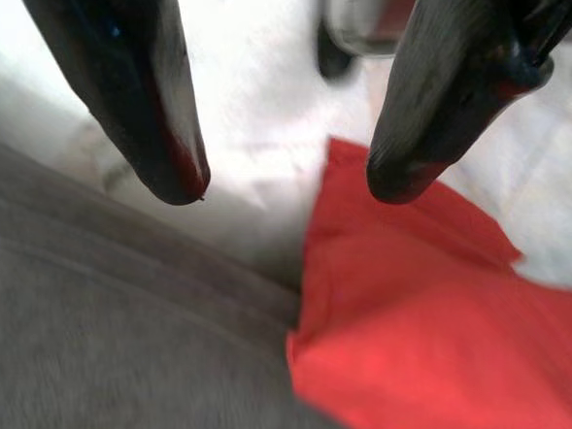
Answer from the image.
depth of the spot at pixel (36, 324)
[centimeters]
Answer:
24.0 cm
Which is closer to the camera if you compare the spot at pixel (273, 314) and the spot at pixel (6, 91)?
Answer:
the spot at pixel (273, 314)
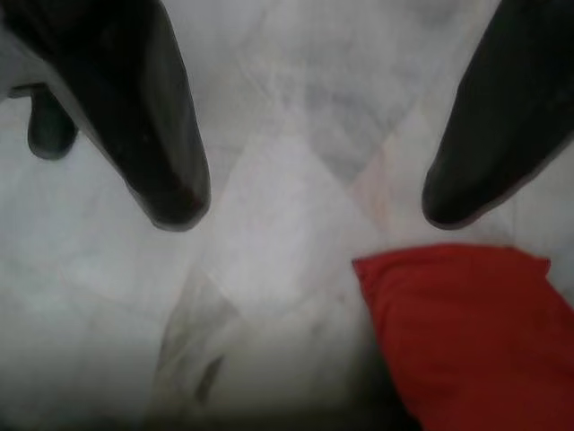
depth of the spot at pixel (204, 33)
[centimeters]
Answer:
59.8 cm
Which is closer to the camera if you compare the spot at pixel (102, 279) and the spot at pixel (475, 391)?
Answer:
the spot at pixel (475, 391)
